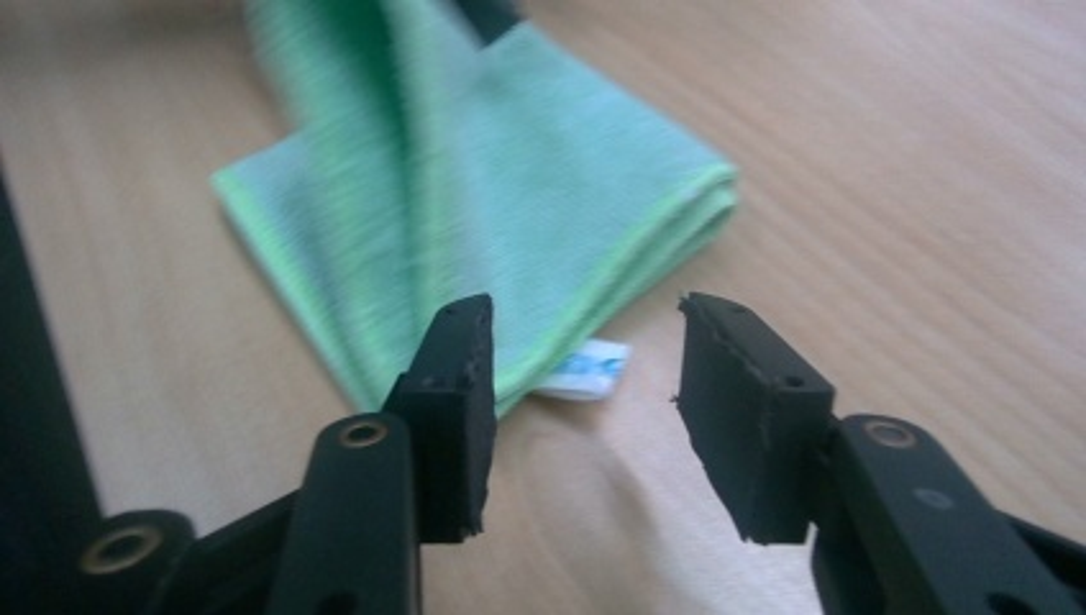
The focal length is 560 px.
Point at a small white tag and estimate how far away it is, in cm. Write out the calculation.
Position in the image: (582, 372)
Opposite edges: (562, 399), (623, 344)
Size in pixels = sqrt((623 - 562)^2 + (399 - 344)^2) = 82 px
True size: about 2.3 cm
Depth = focal length * true size / size in pixels = 560 * 2.3 / 82 = 15.7 cm
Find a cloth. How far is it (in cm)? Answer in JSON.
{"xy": [513, 193], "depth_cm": 17.3}
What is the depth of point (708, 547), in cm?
13.3
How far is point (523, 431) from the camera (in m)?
0.149
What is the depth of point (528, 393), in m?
0.153
